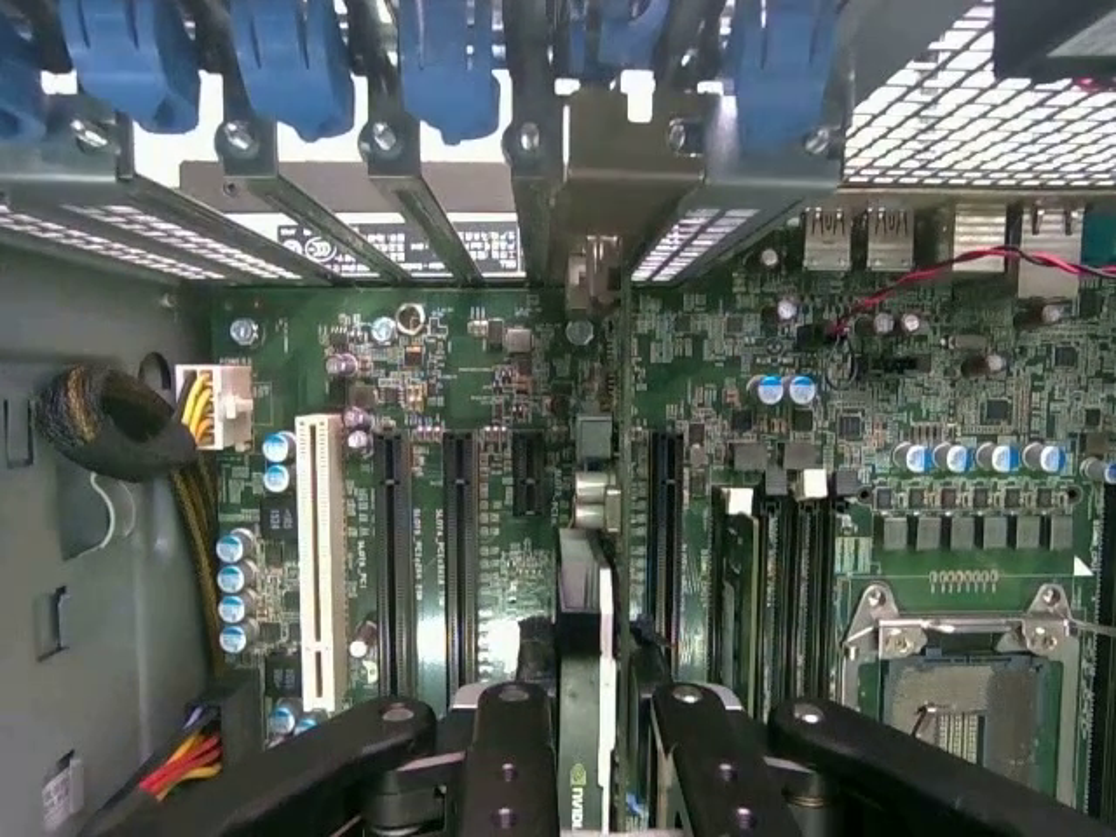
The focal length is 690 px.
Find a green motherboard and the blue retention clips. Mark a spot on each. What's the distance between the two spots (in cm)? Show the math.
Green motherboard: pixel (837, 435), depth ≈ 20.9 cm
Blue retention clips: pixel (445, 68), depth ≈ 8.4 cm
Difference in the image plane ≈ 11.0 cm
Depth difference = 20.9 - 8.4 = 12.5 cm
Distance = √(difference in the image plane² + depth difference²) = √(11.0² + 12.5²) = 16.7 cm
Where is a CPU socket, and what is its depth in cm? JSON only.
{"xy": [961, 689], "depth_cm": 21.4}
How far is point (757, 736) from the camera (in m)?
0.098
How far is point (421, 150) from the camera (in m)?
0.096
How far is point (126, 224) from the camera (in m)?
0.124
